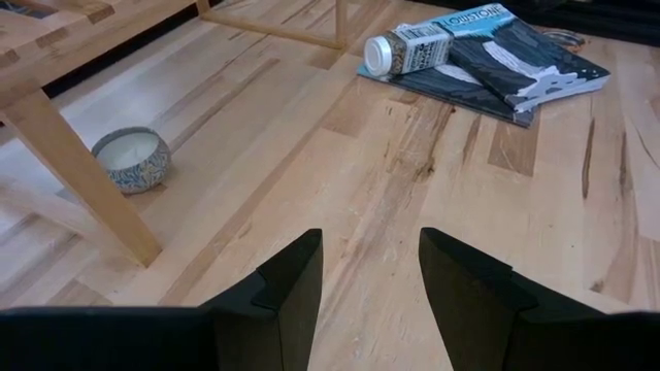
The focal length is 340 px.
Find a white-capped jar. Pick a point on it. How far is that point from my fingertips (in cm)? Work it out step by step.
Where the fingertips would meet: pixel (364, 247), depth ≈ 11.0 cm
White-capped jar: pixel (410, 49), depth ≈ 39.4 cm
Forward = object depth - fingertip depth = 39.4 - 11.0 = 28.4 cm
Right of the fingertips ≈ 8.2 cm
Down from the fingertips ≈ -18.4 cm
Distance = √(forward² + right² + down²) = √(28.4² + 8.2² + (-18.4)²) = 34.8 cm
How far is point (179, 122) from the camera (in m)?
0.372
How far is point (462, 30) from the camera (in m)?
0.469
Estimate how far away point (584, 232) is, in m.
0.282
